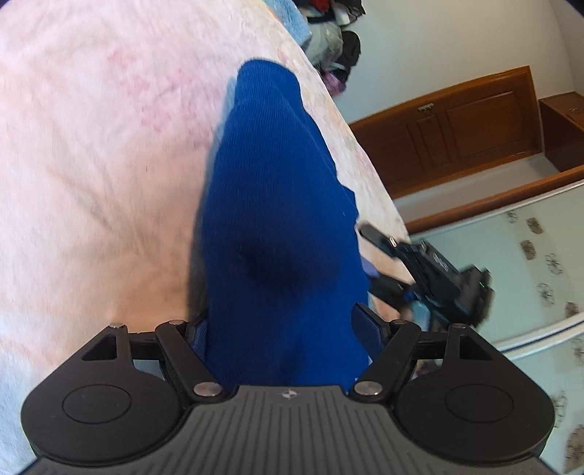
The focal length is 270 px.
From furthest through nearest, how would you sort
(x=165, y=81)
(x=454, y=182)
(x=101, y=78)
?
(x=454, y=182), (x=165, y=81), (x=101, y=78)

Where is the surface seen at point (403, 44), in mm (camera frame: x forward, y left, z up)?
(1546, -884, 1500)

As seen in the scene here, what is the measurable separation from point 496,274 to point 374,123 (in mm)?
1601

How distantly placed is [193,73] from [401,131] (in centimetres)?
234.3

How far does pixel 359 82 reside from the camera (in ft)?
6.186

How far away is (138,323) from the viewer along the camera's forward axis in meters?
0.100

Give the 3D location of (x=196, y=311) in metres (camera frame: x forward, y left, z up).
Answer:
(0.126, 0.045, -0.035)

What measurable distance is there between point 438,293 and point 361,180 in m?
0.249

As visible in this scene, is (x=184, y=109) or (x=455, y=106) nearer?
(x=184, y=109)

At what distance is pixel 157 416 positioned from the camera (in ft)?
0.149

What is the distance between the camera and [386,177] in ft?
8.031

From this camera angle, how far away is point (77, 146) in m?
0.086

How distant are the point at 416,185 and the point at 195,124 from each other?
8.749 feet

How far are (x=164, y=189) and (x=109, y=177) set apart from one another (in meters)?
0.031

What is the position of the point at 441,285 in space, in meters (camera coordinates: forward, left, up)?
(0.293, -0.188, -0.055)

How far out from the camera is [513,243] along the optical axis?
1.024m

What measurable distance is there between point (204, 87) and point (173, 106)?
0.041m

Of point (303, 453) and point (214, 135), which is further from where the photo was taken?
point (214, 135)

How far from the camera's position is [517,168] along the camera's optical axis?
185.2 centimetres

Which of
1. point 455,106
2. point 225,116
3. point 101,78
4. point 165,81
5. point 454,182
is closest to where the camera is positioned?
point 101,78

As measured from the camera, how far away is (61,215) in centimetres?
7.8

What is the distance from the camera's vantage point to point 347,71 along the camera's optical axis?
5.340ft

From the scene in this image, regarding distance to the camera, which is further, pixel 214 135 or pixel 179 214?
pixel 214 135
